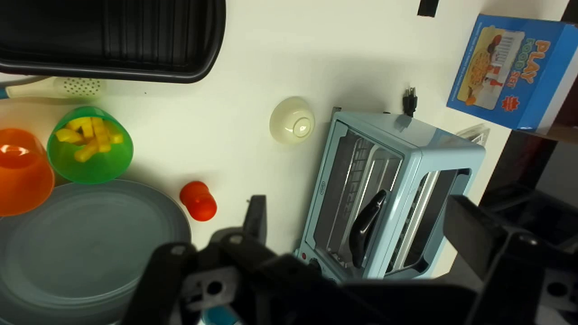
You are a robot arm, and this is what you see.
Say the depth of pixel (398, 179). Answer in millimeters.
Estimated at 465 mm.
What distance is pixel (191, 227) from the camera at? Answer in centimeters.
It's about 54.5 cm away.
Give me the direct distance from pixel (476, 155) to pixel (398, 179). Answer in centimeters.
Somewhere around 18.8 cm.
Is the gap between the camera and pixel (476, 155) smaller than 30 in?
Yep.
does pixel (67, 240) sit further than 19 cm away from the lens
Yep.
